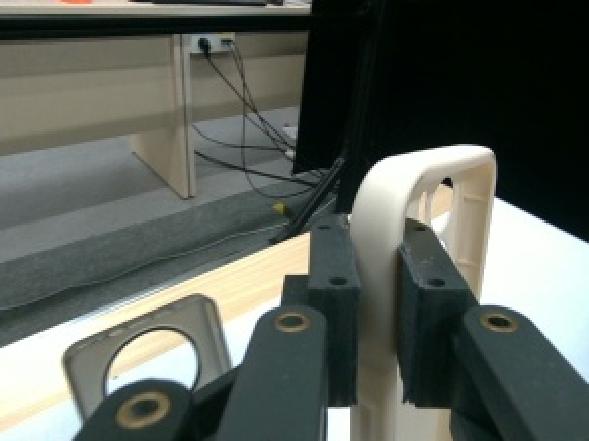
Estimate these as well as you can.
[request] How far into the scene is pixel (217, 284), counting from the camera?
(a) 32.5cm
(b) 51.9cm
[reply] b
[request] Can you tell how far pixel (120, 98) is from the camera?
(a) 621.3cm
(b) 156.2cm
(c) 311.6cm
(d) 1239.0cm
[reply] b
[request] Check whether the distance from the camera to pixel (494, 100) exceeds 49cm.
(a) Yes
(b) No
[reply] a
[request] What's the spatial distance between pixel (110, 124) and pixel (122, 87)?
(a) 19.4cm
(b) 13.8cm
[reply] b
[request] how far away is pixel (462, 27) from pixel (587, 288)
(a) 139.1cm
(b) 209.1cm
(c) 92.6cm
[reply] c
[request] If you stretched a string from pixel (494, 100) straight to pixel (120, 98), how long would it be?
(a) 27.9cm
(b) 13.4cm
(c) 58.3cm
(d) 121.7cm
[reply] d
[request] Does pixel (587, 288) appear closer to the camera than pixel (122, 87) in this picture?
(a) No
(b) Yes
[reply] b
